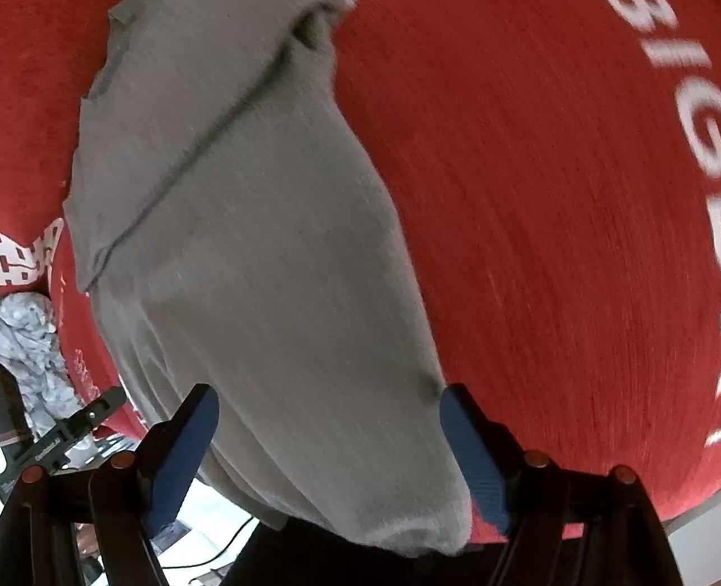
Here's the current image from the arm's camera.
From the viewpoint of this photo, pixel (262,217) is 6.1in away.
From the lens, pixel (168,126) is about 6.6in away.
Pixel (609,419) has a depth from the camera of 4.3in.
Of the pair pixel (568,250) and pixel (52,451), the one farther out is pixel (52,451).
The 3D distance between pixel (609,419) and pixel (568,250) comes to 2.9in.
